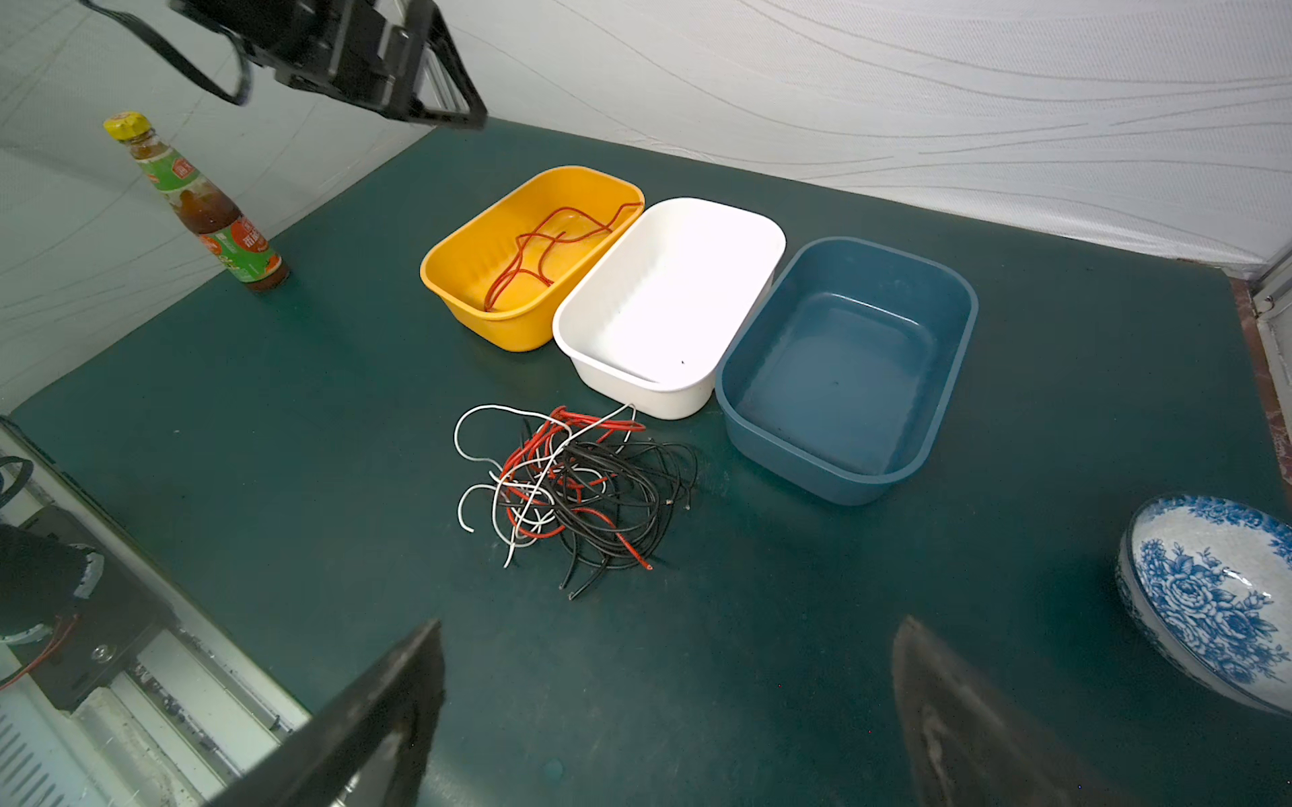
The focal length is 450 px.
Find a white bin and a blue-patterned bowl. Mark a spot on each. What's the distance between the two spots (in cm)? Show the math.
White bin: pixel (648, 323), depth ≈ 49.6 cm
Blue-patterned bowl: pixel (1204, 564), depth ≈ 30.2 cm
Difference across the image ≈ 41.9 cm
Depth difference = 49.6 − 30.2 = 19.4 cm
Straight-line distance = √(difference across the image² + depth difference²) = √(41.9² + 19.4²) = 46.2 cm
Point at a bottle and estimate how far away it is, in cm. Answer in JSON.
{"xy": [204, 208], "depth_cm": 50.5}
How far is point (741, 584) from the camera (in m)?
0.337
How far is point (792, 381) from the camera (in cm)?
43.5
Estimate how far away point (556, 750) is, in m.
0.287
